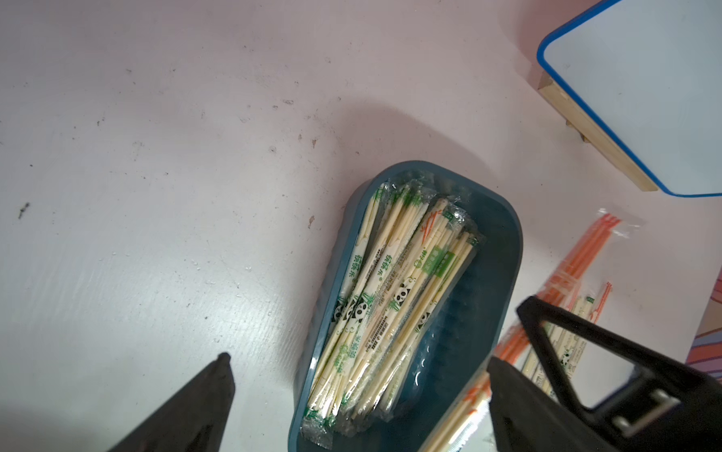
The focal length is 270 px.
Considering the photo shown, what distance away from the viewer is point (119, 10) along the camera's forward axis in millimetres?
172

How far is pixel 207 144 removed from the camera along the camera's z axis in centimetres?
19.9

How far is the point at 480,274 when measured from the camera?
28.1 centimetres

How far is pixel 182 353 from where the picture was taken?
0.213 metres

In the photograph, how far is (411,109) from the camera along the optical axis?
255 millimetres

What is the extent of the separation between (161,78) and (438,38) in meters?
0.234

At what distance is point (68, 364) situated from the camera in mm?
187

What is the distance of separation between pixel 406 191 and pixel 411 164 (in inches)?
2.22

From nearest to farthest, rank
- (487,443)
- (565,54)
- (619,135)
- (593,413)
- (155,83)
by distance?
(593,413) < (155,83) < (565,54) < (619,135) < (487,443)

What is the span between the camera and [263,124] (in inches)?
8.29

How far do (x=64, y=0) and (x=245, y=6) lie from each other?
10.7 centimetres

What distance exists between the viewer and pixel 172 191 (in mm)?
195

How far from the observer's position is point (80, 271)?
7.18 inches

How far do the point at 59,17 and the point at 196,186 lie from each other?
4.68 inches

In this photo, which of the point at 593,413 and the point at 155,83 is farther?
the point at 155,83

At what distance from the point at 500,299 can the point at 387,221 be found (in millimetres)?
127

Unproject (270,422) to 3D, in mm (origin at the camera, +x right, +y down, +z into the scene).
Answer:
(-84, 169, 248)

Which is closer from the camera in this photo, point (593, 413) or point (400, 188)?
point (593, 413)

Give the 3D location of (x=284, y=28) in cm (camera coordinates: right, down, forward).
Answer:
(-6.0, -14.3, 20.7)

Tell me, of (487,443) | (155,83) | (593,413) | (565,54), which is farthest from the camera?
(487,443)

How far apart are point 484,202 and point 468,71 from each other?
5.15 inches

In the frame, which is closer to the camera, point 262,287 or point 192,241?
point 192,241

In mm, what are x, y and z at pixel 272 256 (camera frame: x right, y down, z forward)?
(-75, 24, 228)
